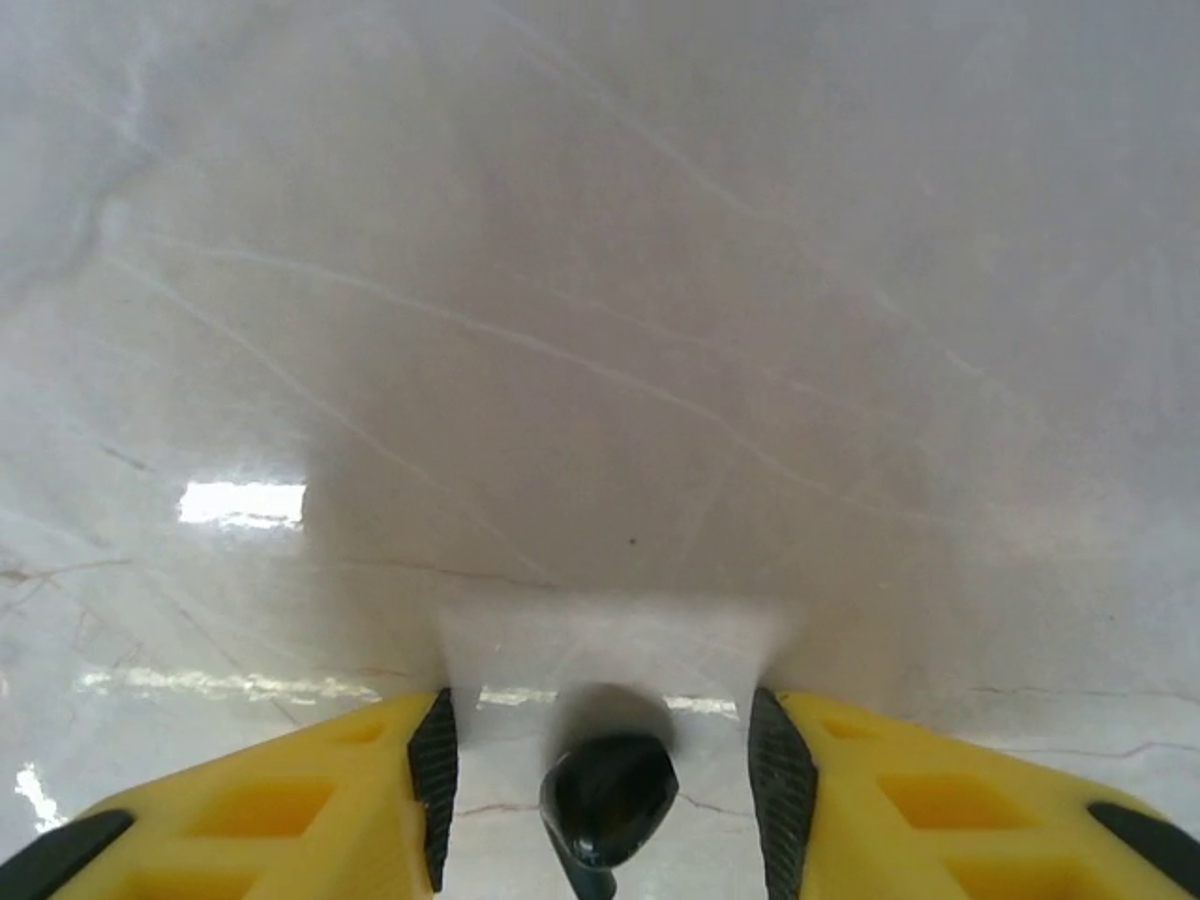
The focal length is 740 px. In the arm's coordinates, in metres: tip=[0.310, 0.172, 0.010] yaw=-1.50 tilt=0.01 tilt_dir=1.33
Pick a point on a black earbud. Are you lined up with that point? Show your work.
Black earbud: at (610, 792)
Where the gripper would land: (602, 730)
Offset right in the image ~ 0.001 m
Offset up in the image ~ -0.002 m
Image right, in the arm's axes = (cos(yaw), sin(yaw)) = (cos(-1.50), sin(-1.50)) = (0.071, -0.997)
Image up, in the arm's axes = (-sin(yaw), cos(yaw)) = (0.997, 0.071)
Move = offset right * image right + offset up * image up = 0.001 * (0.071, -0.997) + (-0.002) * (0.997, 0.071) = (-0.002, -0.001) m
Goal = tip + move = (0.310, 0.172) + (-0.002, -0.001) = (0.308, 0.171) m
Length of the move = sqrt((-0.002)**2 + (-0.001)**2) = 0.002 m
Lined up (within 0.02 m)? 0.002 < 0.02, so yes
